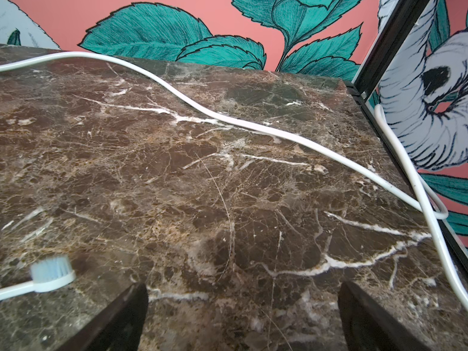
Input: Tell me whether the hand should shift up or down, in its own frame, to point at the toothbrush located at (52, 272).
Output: down
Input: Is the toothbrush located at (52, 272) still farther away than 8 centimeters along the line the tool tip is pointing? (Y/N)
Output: N
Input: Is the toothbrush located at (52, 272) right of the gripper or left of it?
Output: left
